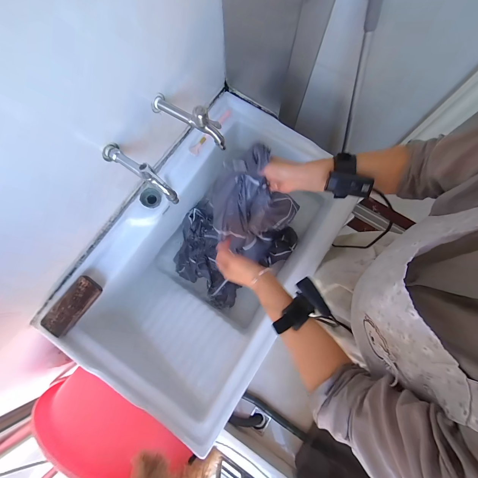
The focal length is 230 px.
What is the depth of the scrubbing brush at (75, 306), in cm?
54.4
